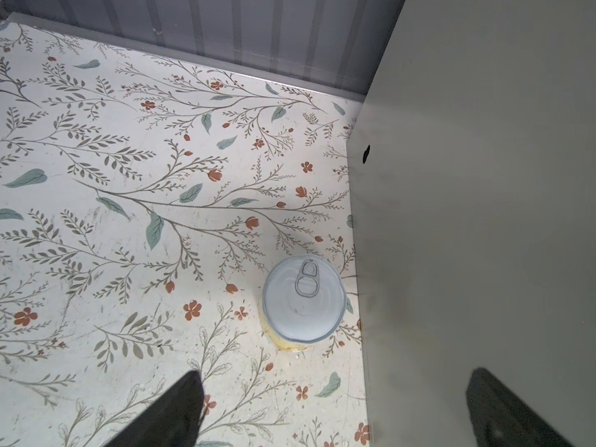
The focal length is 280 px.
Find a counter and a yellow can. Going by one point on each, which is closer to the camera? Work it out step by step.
Counter: pixel (212, 326), depth: about 26.9 cm
Yellow can: pixel (303, 305), depth: about 24.1 cm
Comparison: 24.1 < 26.9
Answer: yellow can
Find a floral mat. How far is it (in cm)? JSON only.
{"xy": [89, 194], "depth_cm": 29.0}
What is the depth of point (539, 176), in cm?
12.1
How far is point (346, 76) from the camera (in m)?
0.486
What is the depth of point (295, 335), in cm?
23.0
